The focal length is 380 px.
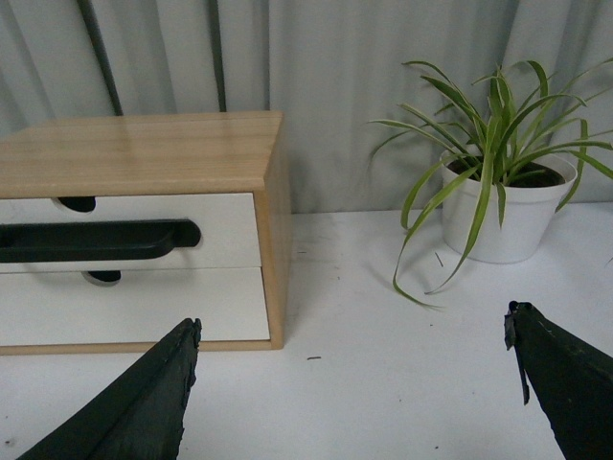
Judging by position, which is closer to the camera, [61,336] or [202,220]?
[202,220]

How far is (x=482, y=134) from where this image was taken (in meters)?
0.53

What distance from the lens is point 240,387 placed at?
0.38 metres

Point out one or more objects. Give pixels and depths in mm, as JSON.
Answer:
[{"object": "drawer", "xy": [225, 223], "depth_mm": 336}]

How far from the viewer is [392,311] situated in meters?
0.47

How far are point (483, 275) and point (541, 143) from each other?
0.712 ft

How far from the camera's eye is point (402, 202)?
687 millimetres

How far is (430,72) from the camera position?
1.839 feet

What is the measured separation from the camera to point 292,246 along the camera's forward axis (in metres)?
0.60

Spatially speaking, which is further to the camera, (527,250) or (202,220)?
(527,250)

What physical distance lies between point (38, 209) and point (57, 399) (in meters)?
0.19

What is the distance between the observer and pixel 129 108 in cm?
56.5

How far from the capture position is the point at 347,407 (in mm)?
362

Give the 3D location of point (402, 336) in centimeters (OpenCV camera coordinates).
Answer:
(11.0, 11.7, 43.7)

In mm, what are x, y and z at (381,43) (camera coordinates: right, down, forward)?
(106, -272, 540)

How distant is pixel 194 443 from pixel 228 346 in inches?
4.17

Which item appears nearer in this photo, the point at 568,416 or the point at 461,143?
the point at 568,416

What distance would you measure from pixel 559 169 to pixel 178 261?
0.52 m
